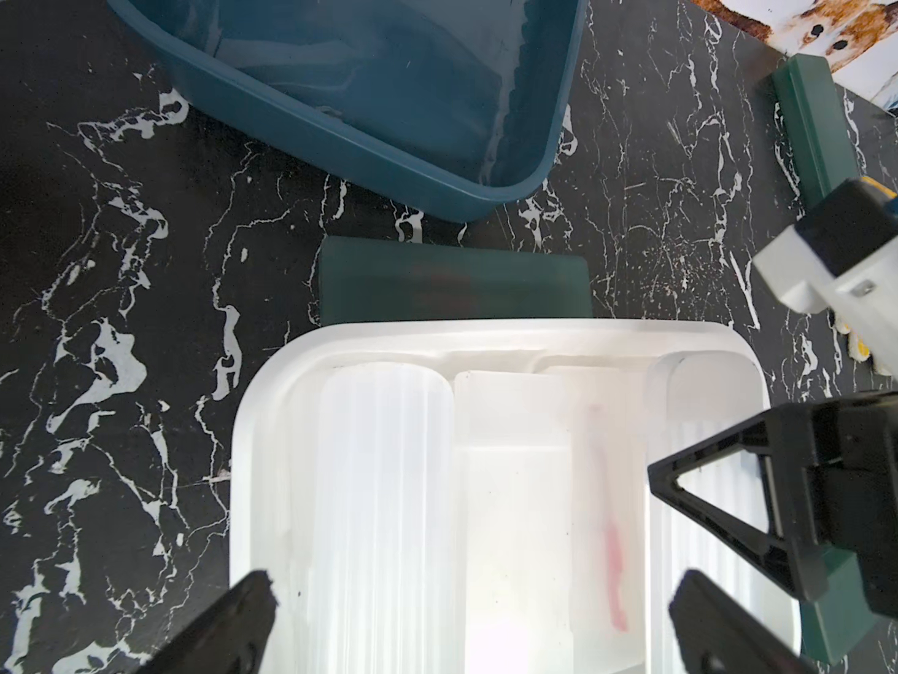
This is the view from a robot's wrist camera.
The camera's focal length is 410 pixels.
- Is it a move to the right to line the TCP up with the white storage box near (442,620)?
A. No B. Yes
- A. No
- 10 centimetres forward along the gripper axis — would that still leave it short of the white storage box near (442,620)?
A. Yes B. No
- B. No
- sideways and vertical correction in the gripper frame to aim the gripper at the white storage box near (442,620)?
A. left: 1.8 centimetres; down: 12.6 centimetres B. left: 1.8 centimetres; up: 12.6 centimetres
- A. left: 1.8 centimetres; down: 12.6 centimetres
